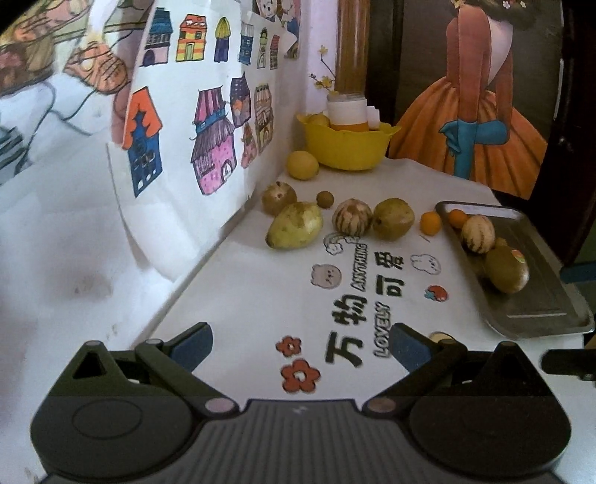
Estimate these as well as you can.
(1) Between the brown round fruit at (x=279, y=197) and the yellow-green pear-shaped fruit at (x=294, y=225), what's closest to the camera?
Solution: The yellow-green pear-shaped fruit.
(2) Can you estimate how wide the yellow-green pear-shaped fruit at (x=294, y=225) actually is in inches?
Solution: 2.4 inches.
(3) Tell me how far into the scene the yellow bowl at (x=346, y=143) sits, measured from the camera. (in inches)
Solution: 19.0 inches.
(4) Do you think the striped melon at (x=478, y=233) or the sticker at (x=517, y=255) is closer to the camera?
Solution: The sticker.
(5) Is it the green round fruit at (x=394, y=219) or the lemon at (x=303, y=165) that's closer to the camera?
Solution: The green round fruit.
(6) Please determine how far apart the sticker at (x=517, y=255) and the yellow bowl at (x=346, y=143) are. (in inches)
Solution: 14.0 inches.
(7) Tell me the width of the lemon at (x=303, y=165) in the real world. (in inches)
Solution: 2.4 inches.
